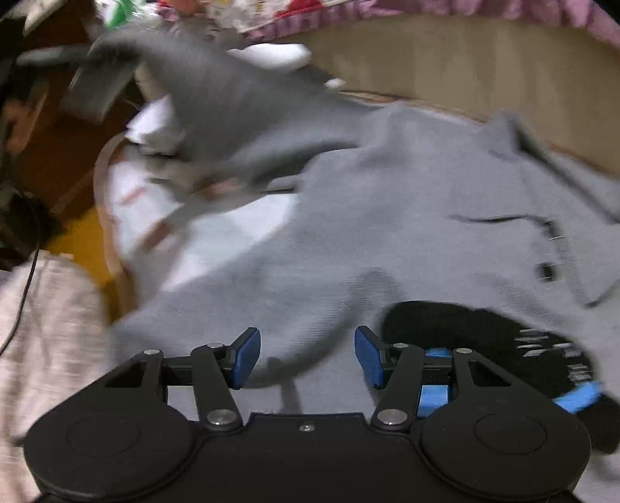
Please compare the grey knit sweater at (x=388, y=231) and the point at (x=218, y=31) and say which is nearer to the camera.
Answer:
grey knit sweater at (x=388, y=231)
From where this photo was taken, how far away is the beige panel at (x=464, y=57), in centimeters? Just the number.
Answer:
29.8
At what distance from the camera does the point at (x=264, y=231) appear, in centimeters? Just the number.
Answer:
32.0
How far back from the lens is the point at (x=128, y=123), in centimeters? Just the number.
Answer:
60.3
